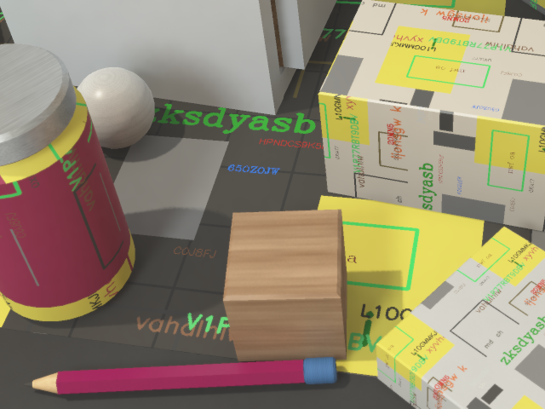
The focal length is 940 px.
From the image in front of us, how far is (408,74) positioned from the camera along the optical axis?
423mm

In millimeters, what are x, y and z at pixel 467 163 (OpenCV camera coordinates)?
(88, -19, 421)

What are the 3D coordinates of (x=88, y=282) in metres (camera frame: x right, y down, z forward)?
(-0.081, 0.034, 0.416)

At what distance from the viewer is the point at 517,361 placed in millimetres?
362

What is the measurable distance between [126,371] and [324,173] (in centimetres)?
14.8

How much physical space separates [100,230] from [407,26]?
0.173 metres

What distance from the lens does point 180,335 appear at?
42.1cm

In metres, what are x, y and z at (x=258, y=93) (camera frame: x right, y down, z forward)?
(-0.008, -0.060, 0.505)

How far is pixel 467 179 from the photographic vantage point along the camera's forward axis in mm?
429

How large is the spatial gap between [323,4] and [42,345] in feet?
0.789

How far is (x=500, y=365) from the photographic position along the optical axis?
36.1 cm

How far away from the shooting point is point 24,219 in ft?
1.235

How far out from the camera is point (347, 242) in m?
0.447

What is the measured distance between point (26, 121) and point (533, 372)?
0.703ft

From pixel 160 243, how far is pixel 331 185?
3.50 inches

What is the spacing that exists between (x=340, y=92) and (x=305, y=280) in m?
0.094

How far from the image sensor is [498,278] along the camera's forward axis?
38.9 centimetres

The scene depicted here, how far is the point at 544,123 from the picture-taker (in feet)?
1.287
